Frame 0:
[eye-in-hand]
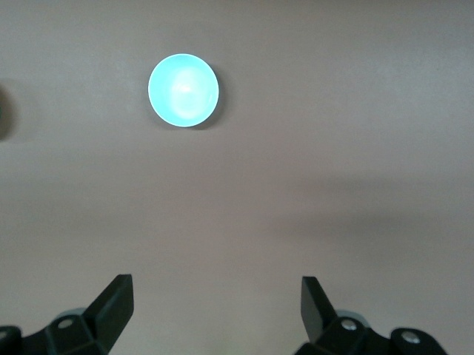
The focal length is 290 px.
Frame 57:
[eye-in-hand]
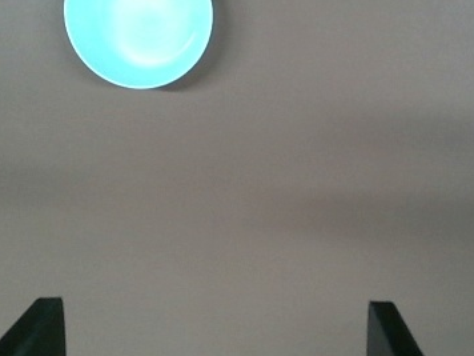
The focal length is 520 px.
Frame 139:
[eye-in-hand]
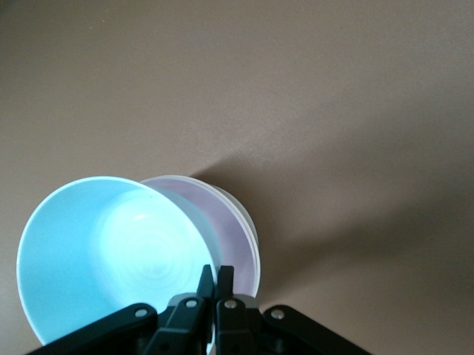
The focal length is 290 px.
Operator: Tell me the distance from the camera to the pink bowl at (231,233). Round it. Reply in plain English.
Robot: The pink bowl at (231,233) sits 22 cm from the camera.
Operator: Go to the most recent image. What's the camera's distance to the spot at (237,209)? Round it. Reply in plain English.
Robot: The range from the camera to the spot at (237,209) is 22 cm.
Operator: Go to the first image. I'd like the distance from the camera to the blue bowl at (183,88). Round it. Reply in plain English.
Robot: The camera sees the blue bowl at (183,88) at a depth of 52 cm.
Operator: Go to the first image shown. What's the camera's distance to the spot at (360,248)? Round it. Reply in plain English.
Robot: Looking through the camera, the spot at (360,248) is about 57 cm away.
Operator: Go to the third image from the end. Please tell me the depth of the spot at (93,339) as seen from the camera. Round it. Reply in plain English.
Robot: The spot at (93,339) lies at roughly 11 cm from the camera.
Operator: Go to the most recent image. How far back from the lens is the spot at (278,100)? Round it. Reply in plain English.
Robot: The depth at the spot at (278,100) is 21 cm.
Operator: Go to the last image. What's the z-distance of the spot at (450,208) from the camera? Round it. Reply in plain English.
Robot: Measured from the camera, the spot at (450,208) is 19 cm away.
